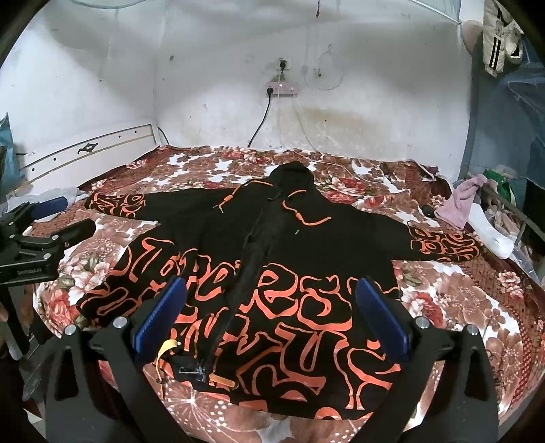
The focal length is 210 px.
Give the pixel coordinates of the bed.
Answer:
(459, 292)

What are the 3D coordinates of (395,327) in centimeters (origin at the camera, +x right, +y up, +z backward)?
(5.1, -4.4, -6.7)

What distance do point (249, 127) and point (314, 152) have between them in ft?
1.380

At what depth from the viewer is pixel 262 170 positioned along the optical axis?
3.350 feet

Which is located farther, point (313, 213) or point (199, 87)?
point (199, 87)

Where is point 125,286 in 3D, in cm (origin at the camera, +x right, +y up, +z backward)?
(-28.5, -12.7, -31.9)

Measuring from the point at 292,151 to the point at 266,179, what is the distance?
0.365 m

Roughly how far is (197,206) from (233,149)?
0.679 m

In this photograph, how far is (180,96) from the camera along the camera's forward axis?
1.163 meters

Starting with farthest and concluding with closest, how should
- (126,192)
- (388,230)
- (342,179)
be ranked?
(342,179) → (126,192) → (388,230)

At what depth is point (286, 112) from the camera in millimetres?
1083

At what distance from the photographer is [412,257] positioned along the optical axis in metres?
0.491

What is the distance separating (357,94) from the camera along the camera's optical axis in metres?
0.925

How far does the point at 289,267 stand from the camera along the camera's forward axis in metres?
0.428

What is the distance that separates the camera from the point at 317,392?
195 mm

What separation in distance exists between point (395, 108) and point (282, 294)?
3.741 feet

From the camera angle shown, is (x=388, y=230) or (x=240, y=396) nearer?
(x=240, y=396)

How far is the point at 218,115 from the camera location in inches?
46.55
